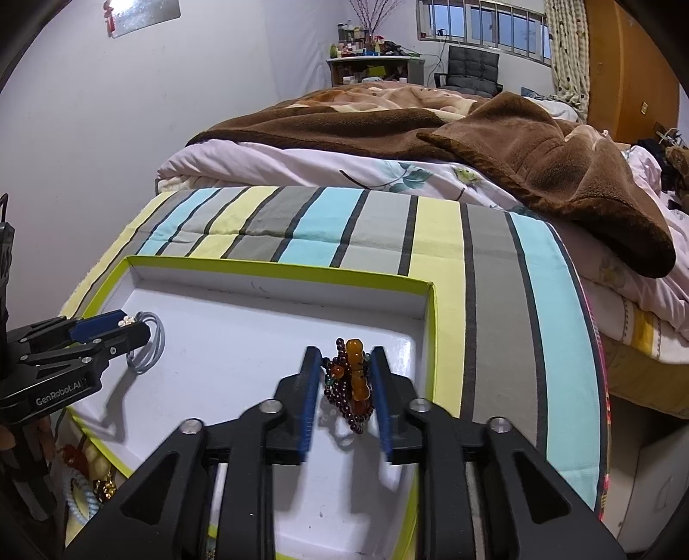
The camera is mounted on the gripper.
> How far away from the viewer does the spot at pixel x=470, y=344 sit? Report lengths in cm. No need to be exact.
15
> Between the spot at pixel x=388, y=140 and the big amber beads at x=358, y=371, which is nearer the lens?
big amber beads at x=358, y=371
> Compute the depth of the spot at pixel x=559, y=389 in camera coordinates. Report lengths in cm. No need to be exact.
11
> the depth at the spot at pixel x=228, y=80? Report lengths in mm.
1062
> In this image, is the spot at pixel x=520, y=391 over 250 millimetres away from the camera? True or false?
false
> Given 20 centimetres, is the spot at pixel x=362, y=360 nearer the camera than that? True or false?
true
